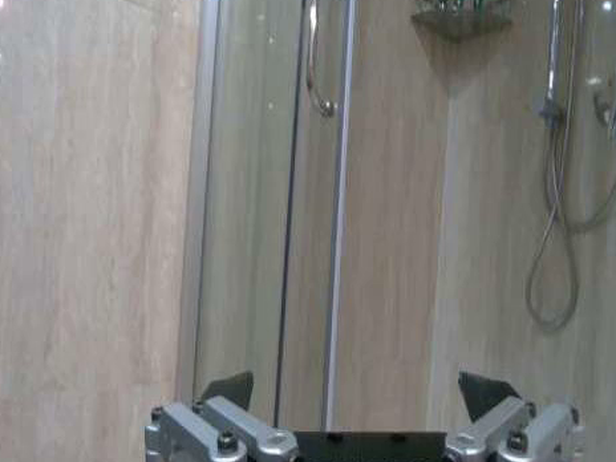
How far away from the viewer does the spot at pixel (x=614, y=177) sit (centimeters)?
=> 101.6 centimeters
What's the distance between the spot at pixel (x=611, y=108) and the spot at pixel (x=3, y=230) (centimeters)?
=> 132.5 centimeters
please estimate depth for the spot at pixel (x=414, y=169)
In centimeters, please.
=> 136.2 centimeters
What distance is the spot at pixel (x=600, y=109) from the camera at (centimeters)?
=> 105.2 centimeters
